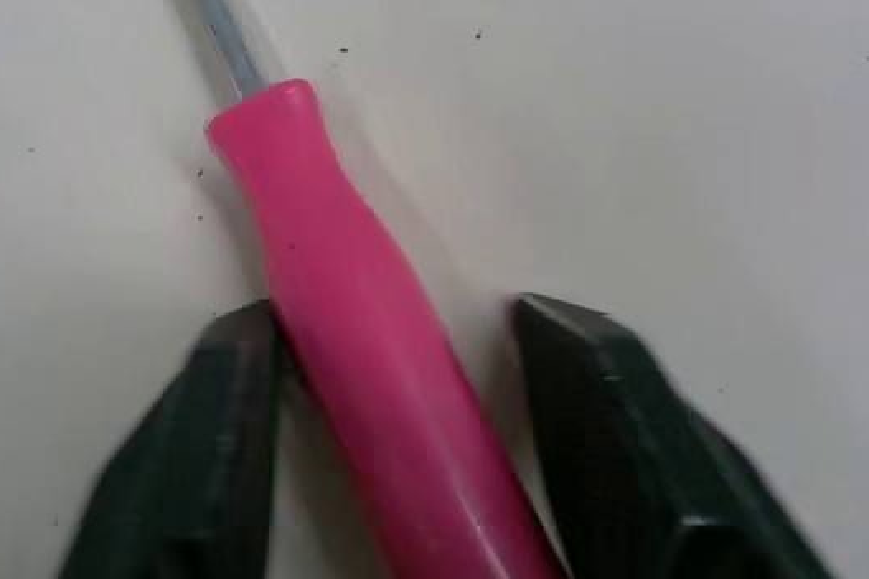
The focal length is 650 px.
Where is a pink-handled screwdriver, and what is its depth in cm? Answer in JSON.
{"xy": [376, 439], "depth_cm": 8.4}
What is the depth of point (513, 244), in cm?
9.9
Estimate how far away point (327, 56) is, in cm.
10.9
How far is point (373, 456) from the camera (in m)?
0.084
